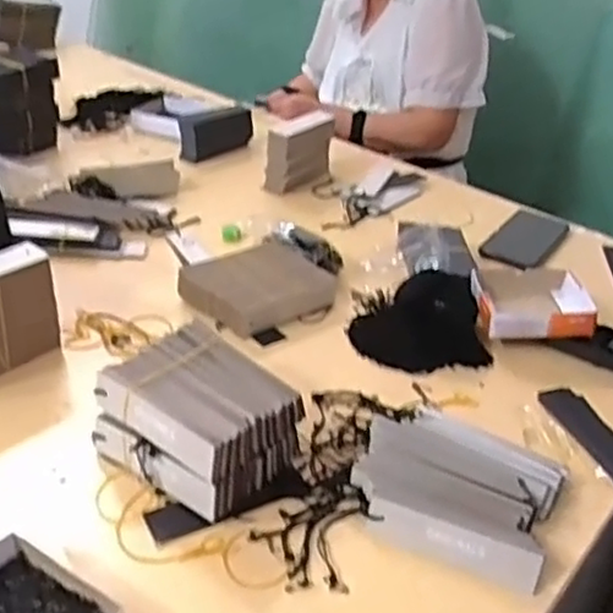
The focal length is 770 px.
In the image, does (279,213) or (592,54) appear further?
(592,54)

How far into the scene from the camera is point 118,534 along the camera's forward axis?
560 millimetres

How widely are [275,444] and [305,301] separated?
0.23 m

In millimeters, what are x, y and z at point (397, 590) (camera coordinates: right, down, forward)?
(62, 194, 534)

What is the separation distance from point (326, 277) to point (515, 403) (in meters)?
0.24

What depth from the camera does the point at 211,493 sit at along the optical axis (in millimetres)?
552

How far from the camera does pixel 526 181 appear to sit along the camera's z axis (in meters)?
1.68

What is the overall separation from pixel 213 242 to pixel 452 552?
0.51 metres

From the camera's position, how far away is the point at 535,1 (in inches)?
73.91

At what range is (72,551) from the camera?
548mm

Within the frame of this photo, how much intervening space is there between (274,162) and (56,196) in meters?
0.28

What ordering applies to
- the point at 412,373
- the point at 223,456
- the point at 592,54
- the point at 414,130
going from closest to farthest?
the point at 223,456 < the point at 412,373 < the point at 414,130 < the point at 592,54

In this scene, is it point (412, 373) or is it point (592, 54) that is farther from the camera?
point (592, 54)

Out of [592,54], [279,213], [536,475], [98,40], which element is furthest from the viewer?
[98,40]

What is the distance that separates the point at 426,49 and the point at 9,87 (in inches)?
26.96

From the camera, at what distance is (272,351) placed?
771 millimetres

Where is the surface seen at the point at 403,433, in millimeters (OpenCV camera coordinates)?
(77, 101, 617)

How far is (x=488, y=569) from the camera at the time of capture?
0.54m

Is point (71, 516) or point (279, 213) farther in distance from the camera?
point (279, 213)

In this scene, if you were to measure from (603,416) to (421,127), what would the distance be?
30.13 inches

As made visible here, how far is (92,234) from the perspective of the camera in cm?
89.1

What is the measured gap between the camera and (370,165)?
1179 mm

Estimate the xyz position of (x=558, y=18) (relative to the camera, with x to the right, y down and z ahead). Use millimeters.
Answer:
(622, -709, 1863)
